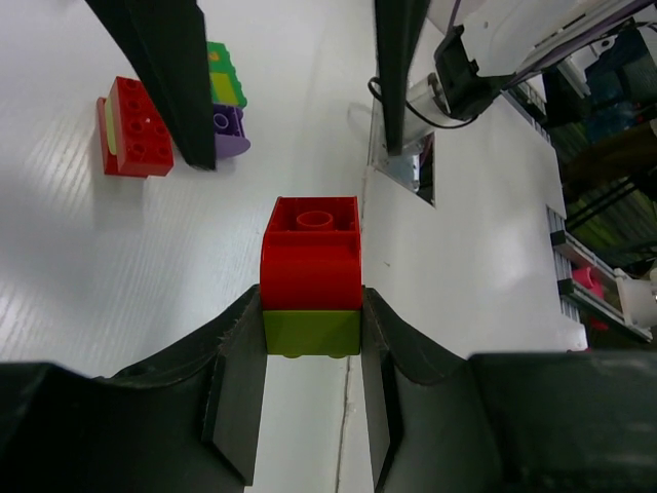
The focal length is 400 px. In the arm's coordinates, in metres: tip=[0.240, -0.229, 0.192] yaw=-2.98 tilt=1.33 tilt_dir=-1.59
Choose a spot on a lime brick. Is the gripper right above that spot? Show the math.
Lime brick: at (311, 333)
Going straight down, the gripper lands at: (314, 297)
Gap right in the picture ≈ -0.008 m
Gap up in the picture ≈ -0.016 m
Picture right, in the arm's axes = (cos(yaw), sin(yaw)) = (cos(-2.98), sin(-2.98)) = (-0.987, -0.161)
Picture up, in the arm's axes = (-sin(yaw), cos(yaw)) = (0.161, -0.987)
Move = gap right · picture right + gap up · picture up = -0.008 · (-0.987, -0.161) + (-0.016) · (0.161, -0.987) = (0.005, 0.017) m
Target = tip + move = (0.240, -0.229) + (0.005, 0.017) = (0.245, -0.212) m
Length of the move = √(0.005² + 0.017²) = 0.018 m
Lined up (within 0.02 m)? 0.018 < 0.02, so yes
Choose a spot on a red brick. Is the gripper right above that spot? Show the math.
Red brick: at (311, 252)
Going straight down, the gripper lands at: (314, 297)
Gap right in the picture ≈ -0.016 m
Gap up in the picture ≈ 0.007 m
Picture right, in the arm's axes = (cos(yaw), sin(yaw)) = (cos(-2.98), sin(-2.98)) = (-0.987, -0.161)
Picture up, in the arm's axes = (-sin(yaw), cos(yaw)) = (0.161, -0.987)
Move = gap right · picture right + gap up · picture up = -0.016 · (-0.987, -0.161) + 0.007 · (0.161, -0.987) = (0.017, -0.004) m
Target = tip + move = (0.240, -0.229) + (0.017, -0.004) = (0.257, -0.233) m
Length of the move = √(0.017² + (-0.004)²) = 0.017 m
Lined up (within 0.02 m)? 0.017 < 0.02, so yes
